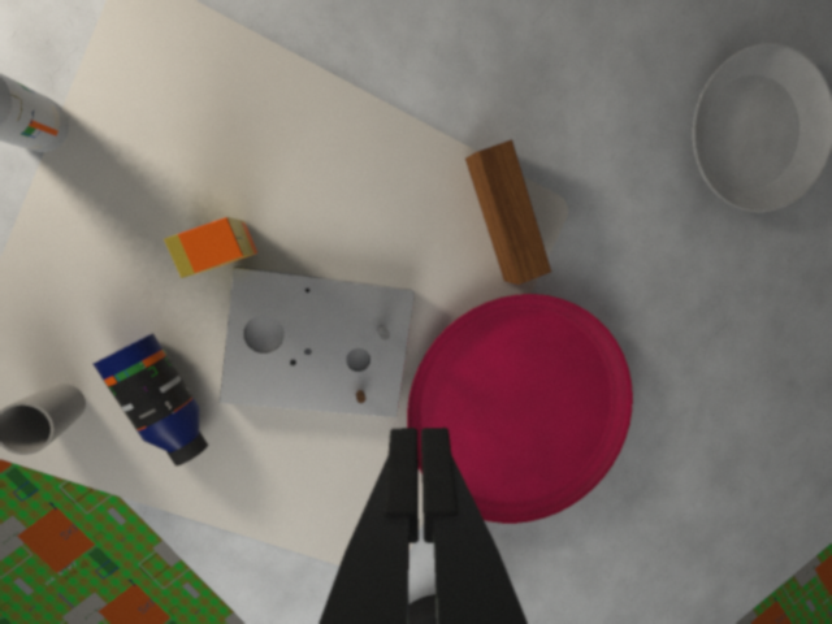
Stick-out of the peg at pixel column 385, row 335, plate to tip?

1.2 inches.

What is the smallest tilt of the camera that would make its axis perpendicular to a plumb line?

77 degrees.

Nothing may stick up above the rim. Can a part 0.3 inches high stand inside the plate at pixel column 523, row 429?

Yes.

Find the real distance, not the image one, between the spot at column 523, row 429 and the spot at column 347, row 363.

7.4 inches.

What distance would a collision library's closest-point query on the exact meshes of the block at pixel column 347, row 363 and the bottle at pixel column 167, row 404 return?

0.6 inches.

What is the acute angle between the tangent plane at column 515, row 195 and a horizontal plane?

0 degrees.

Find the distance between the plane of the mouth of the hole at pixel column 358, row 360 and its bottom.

0.5 inches.

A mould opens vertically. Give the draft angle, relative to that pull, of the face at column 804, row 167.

57 degrees.

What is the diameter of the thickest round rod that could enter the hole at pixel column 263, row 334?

1.3 inches.

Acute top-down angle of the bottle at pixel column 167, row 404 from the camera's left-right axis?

64 degrees.

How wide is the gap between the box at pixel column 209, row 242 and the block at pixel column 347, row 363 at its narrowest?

0.2 inches.

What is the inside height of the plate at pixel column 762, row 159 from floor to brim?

0.7 inches.

